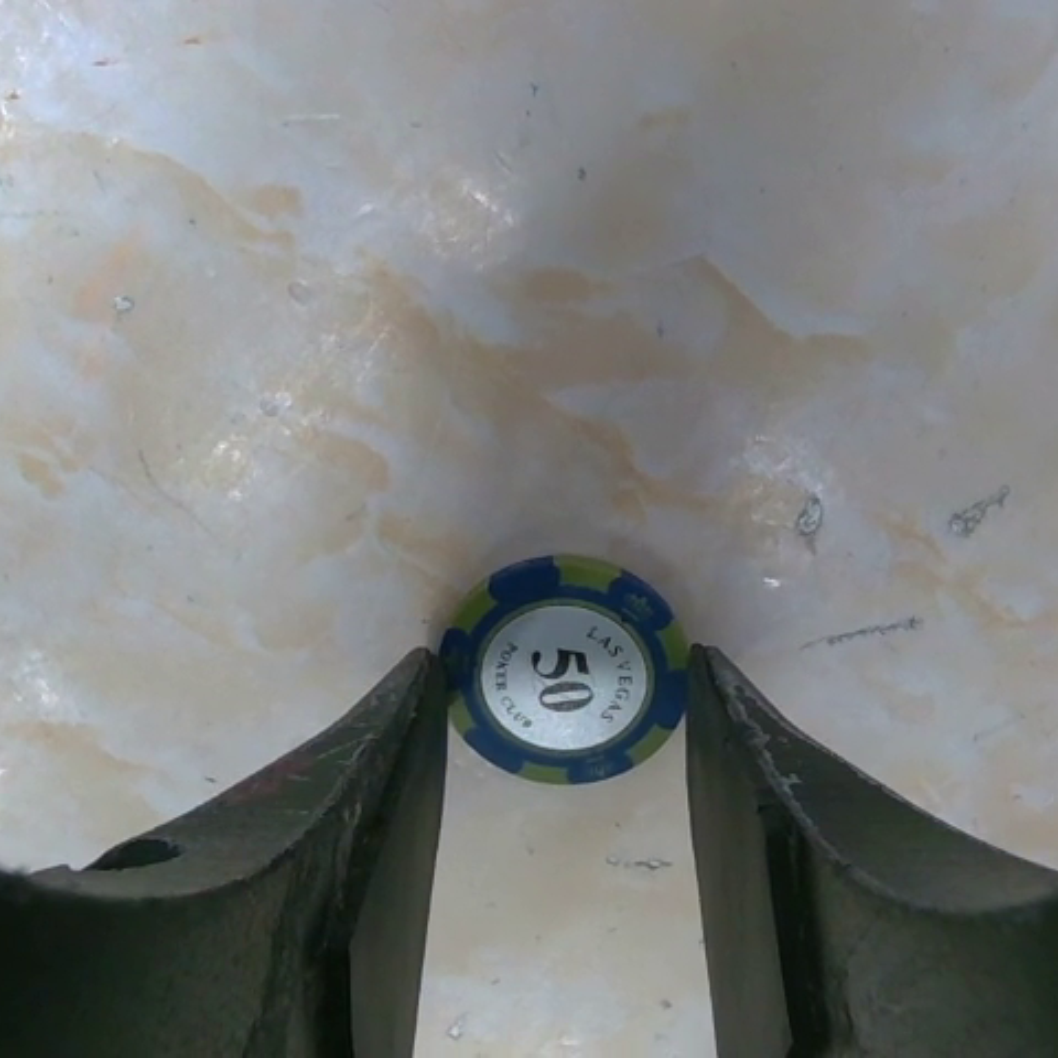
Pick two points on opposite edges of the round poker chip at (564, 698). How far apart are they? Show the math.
Real span: about 3.7 cm
Edge pixels: (564, 556), (564, 783)
Apparent span = 783 - 556 = 227 px
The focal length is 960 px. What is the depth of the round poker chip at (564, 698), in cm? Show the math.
Distance from the camera = focal length * real span / apparent span = 960 * 3.7 / 227 = 15.6 cm
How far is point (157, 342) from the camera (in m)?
0.132
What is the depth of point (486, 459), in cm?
13.9
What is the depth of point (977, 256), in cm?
13.0
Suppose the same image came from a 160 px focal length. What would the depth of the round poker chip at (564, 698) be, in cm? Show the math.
Distance from the camera = focal length * real span / apparent span = 160 * 3.7 / 227 = 2.6 cm
